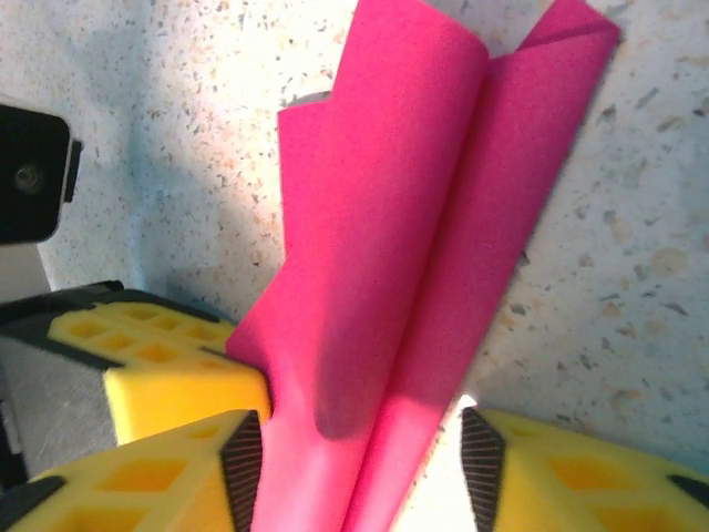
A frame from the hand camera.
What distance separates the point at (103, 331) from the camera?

12.3 cm.

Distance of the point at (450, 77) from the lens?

7.3 cm.

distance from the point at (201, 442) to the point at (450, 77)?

7.6 cm.

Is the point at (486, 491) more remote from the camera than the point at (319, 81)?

Nope.

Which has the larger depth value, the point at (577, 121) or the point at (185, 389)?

The point at (185, 389).

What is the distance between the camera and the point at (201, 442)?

7.5 cm.

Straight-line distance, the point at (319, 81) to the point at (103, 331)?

9.2 cm.

